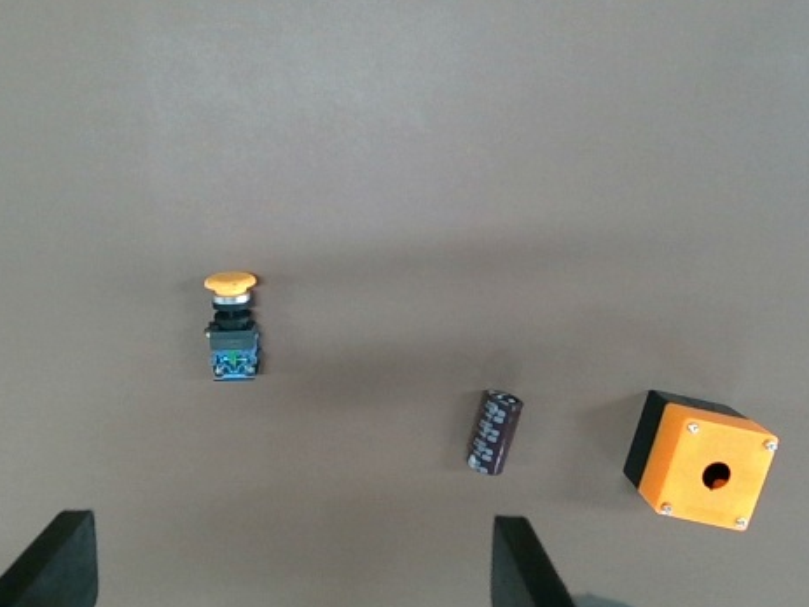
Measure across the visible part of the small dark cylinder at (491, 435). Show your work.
Actual span ≈ 6.8 cm
Edges: (480, 473), (505, 393)
Apparent span = sqrt((505 - 480)^2 + (473 - 393)^2) = 84 px
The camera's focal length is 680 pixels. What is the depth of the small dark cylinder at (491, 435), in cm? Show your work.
Distance = focal length * actual span / apparent span = 680 * 6.8 / 84 = 55.0 cm
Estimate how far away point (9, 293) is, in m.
0.534
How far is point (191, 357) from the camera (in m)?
0.543
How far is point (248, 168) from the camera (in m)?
0.514
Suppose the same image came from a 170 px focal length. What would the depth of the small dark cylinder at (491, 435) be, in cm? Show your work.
Distance = focal length * actual span / apparent span = 170 * 6.8 / 84 = 13.8 cm
